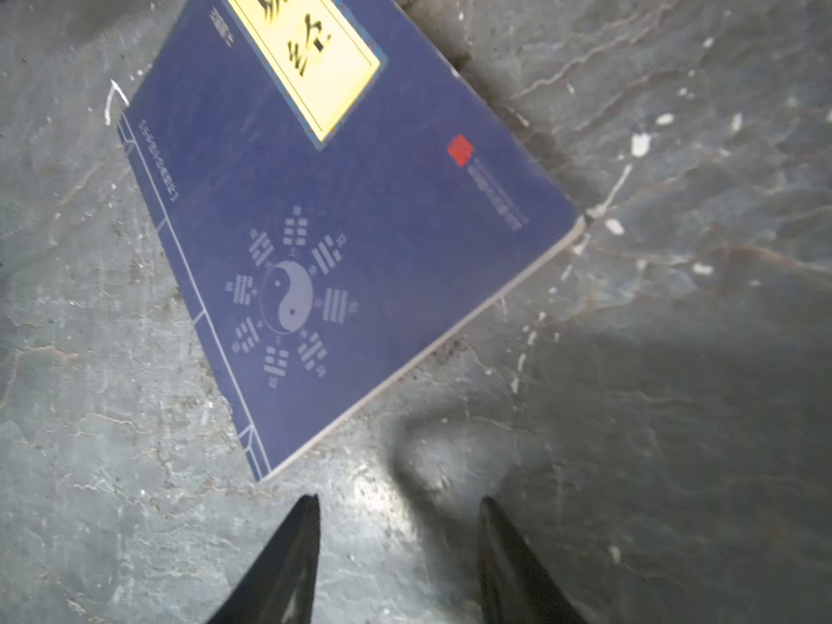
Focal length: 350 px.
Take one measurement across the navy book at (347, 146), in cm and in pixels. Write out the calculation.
Real size ≈ 13.3 cm
Endpoints: (177, 281), (451, 66)
Size in pixels = √((451 − 177)² + (281 − 66)²) = 348 px
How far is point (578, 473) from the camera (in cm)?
9.2
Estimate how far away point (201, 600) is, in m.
0.146
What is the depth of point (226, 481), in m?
0.144
